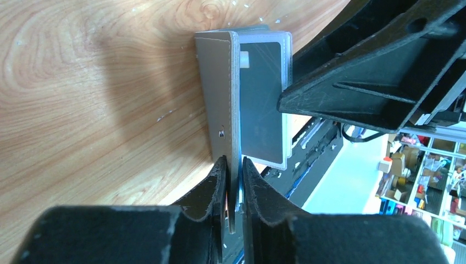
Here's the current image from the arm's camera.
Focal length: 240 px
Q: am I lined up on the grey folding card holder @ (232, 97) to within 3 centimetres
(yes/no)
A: no
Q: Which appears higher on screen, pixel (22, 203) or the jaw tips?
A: the jaw tips
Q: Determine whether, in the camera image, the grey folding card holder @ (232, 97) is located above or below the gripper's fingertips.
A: above
